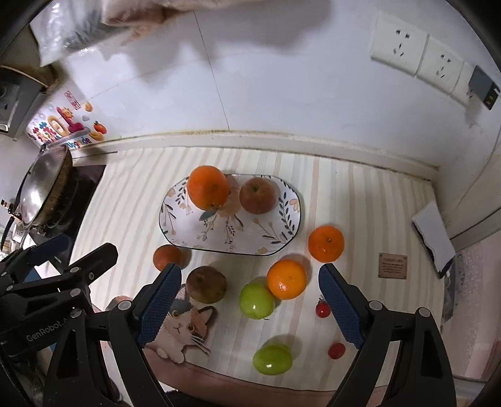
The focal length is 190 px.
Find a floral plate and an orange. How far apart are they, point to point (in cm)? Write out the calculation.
Floral plate: pixel (235, 231), depth ≈ 35.8 cm
Orange: pixel (286, 277), depth ≈ 27.2 cm
Difference across the image ≈ 10.1 cm
Depth difference = 35.8 - 27.2 = 8.6 cm
Distance = sqrt(difference across the image^2 + depth difference^2) = sqrt(10.1^2 + 8.6^2) = 13.3 cm
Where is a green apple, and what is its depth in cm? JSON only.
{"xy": [256, 298], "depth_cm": 26.7}
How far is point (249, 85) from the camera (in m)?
0.30
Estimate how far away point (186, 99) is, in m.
0.35
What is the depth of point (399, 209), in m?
0.33
